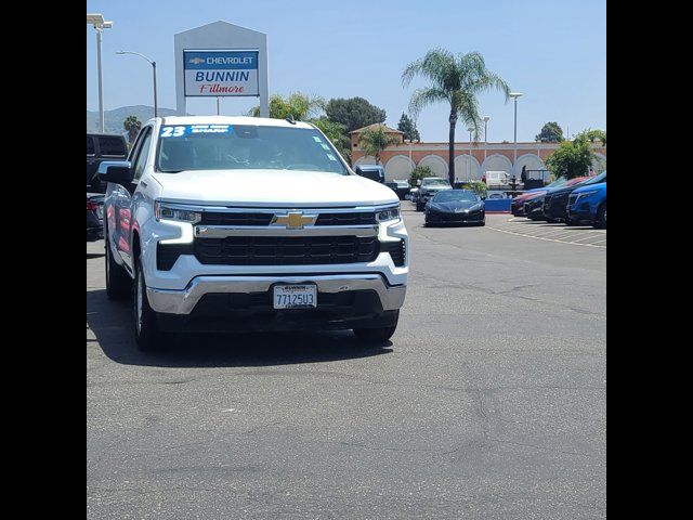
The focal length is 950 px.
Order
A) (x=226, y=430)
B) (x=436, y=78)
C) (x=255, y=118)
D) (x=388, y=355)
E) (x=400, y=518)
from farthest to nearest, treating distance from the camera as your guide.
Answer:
(x=436, y=78) → (x=255, y=118) → (x=388, y=355) → (x=226, y=430) → (x=400, y=518)

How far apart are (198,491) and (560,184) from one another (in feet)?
109

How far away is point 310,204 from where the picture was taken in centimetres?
736

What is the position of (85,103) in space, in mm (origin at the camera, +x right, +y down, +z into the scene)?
(-645, -386, 2344)

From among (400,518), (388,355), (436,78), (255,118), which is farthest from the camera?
(436,78)

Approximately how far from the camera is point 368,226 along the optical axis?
759 cm

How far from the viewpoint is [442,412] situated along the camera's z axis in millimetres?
5828

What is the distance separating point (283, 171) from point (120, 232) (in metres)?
2.01

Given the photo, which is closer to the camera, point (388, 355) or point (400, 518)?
point (400, 518)

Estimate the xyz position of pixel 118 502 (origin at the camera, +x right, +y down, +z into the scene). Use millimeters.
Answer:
(-1007, 1069, 4195)

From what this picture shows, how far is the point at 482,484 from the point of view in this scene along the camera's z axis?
4438 millimetres

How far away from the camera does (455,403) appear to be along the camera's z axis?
6.05 m

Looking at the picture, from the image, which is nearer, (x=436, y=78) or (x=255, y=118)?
(x=255, y=118)

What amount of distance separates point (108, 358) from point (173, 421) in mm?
2169

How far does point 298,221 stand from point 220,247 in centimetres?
63

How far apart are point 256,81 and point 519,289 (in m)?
20.2

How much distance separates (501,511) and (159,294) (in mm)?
3853

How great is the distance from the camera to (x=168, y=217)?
24.0ft

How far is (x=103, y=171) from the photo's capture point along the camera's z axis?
8.67 m

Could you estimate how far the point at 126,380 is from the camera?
674 cm

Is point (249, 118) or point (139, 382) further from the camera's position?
point (249, 118)

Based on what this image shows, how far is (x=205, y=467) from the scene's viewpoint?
470 centimetres

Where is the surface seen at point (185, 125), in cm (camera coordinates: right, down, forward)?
(-152, -127, 897)
